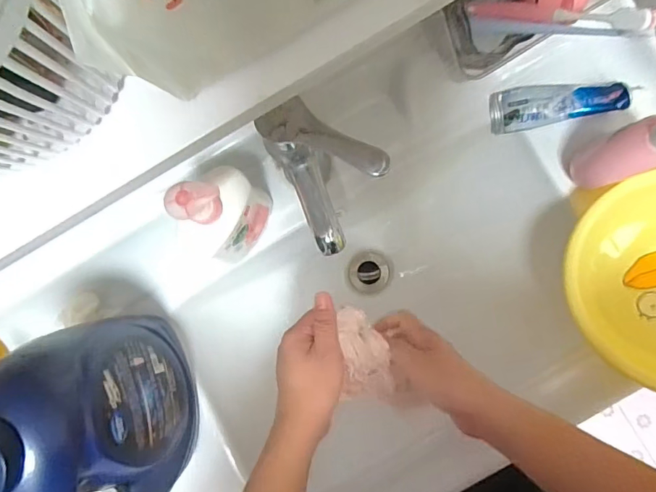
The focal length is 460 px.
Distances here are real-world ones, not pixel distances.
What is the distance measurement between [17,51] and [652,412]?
1.597 metres

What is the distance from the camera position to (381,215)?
24.70 inches

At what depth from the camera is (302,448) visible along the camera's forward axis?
1.316 feet

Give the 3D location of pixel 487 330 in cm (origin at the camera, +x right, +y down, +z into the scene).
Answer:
(20.9, 11.0, 60.7)

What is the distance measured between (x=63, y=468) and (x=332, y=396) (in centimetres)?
21.4

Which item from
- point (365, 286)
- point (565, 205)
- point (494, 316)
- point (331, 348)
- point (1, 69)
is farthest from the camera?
point (365, 286)

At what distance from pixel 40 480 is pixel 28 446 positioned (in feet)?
0.095

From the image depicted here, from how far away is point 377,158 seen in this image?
36.2 cm

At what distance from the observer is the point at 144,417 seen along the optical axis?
427mm

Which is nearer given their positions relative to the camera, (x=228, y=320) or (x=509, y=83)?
(x=509, y=83)

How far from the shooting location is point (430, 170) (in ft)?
1.907

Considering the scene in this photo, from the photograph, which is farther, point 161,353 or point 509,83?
point 509,83

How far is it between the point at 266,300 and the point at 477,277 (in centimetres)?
28.4

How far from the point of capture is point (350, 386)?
0.463m

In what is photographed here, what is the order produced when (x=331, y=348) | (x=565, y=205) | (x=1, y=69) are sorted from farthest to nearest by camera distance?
1. (x=565, y=205)
2. (x=331, y=348)
3. (x=1, y=69)

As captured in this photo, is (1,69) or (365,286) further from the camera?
(365,286)

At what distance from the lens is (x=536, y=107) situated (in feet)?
1.747

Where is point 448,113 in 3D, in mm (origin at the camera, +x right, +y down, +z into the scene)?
(143, -158, 551)

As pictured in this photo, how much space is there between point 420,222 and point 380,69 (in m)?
0.201

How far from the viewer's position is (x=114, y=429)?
379mm

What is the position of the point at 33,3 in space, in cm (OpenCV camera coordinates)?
(-8.7, -7.2, 13.8)

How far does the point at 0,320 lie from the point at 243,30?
1.689ft

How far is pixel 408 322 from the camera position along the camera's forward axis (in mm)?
487
